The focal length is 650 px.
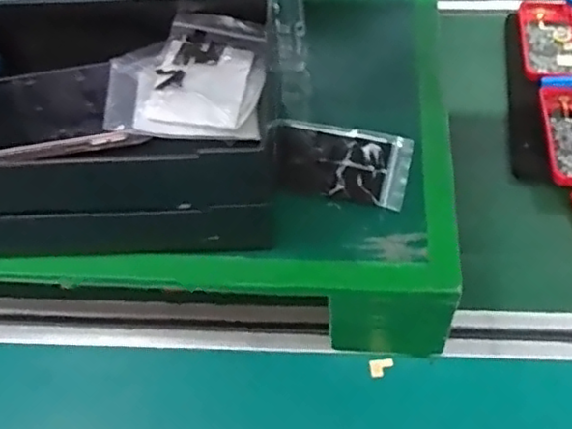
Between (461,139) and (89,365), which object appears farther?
(461,139)

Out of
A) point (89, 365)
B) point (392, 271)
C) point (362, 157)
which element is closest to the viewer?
point (392, 271)

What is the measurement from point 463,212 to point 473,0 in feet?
0.969

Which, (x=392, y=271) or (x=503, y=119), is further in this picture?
(x=503, y=119)

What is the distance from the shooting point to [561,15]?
2.342 ft

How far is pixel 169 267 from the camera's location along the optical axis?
18.43 inches

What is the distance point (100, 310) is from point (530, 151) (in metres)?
0.431

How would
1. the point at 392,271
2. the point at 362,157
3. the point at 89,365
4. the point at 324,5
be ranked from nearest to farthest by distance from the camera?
the point at 392,271
the point at 362,157
the point at 89,365
the point at 324,5

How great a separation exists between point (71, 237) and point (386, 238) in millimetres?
220

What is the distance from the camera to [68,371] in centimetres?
54.6

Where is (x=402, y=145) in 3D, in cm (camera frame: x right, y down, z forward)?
(9.3, -5.5, 50.5)

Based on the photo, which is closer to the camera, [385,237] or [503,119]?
[385,237]

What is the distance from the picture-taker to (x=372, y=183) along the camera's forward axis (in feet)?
1.593

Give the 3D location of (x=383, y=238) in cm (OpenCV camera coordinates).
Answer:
(7.0, 1.6, 46.1)

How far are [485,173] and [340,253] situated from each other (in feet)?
0.781

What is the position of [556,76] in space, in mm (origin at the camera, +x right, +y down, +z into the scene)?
(288, -146, 661)

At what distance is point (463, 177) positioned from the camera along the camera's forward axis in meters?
0.621

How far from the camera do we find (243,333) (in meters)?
0.550

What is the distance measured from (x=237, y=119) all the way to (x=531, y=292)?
0.999 feet

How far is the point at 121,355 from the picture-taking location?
553mm

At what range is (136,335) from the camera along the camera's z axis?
557 millimetres

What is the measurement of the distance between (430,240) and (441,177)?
2.47 inches

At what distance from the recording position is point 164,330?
1.827 ft
